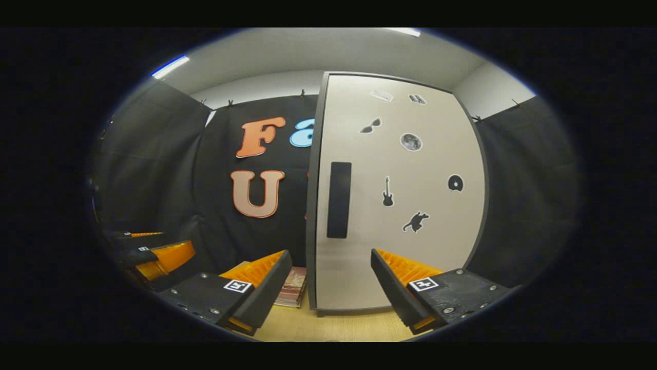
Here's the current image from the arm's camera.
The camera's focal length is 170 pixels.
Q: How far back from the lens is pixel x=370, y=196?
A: Approximately 27 cm.
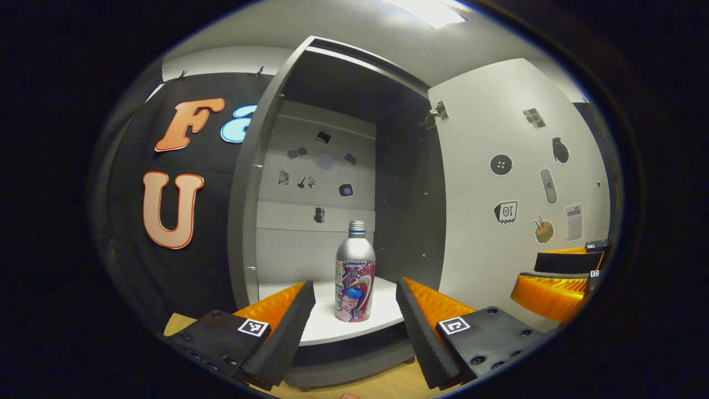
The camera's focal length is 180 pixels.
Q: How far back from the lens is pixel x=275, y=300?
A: Approximately 10 cm.
